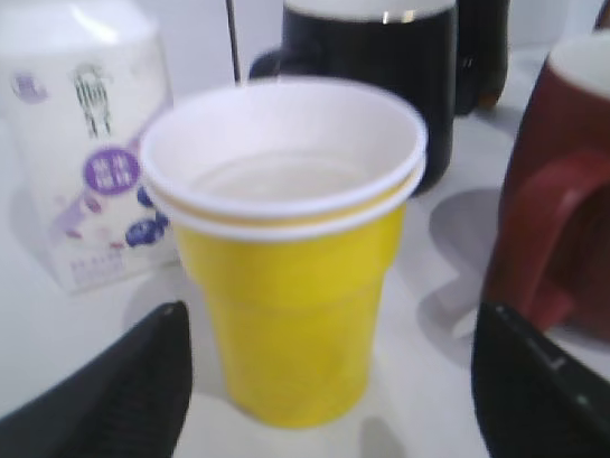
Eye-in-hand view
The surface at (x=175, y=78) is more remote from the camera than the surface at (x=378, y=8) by 11.1 cm.
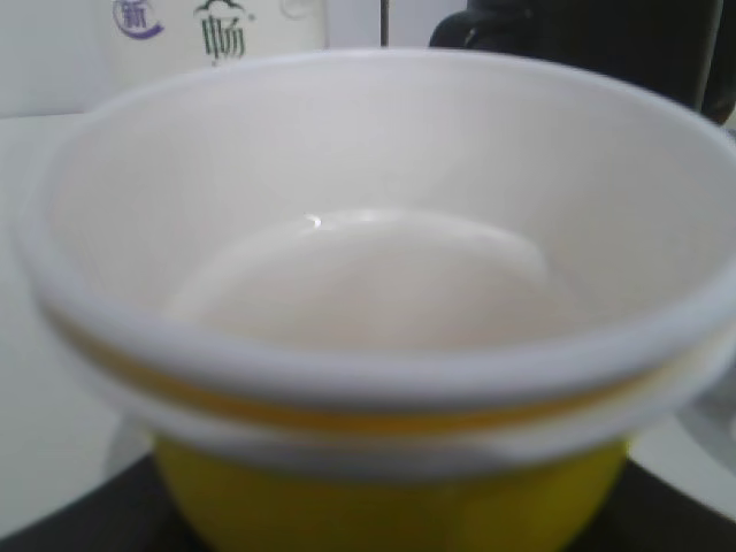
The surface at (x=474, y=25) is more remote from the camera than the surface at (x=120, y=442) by 4.1 cm.
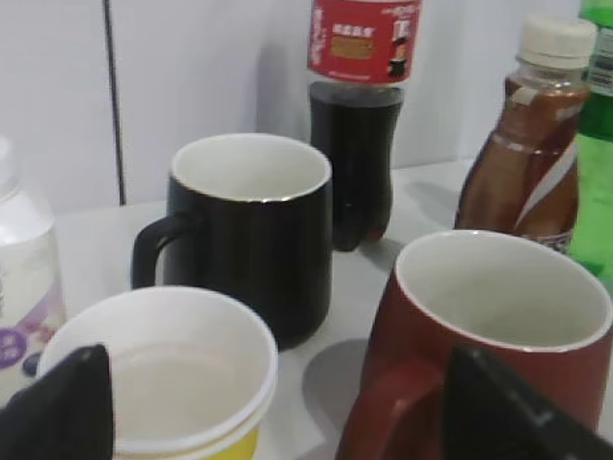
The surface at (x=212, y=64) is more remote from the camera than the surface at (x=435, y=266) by 16.2 cm.
